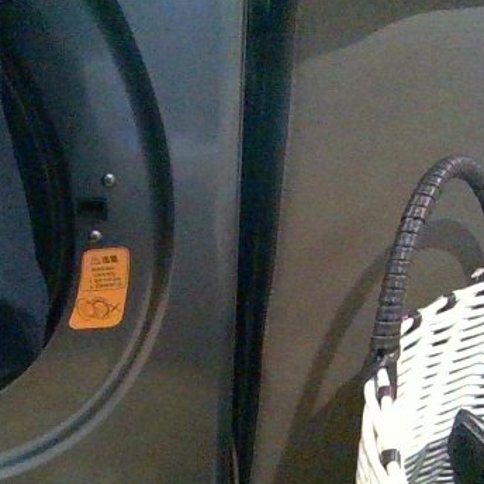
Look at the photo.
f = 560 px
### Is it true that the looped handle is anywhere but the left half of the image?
yes

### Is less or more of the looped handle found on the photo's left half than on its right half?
less

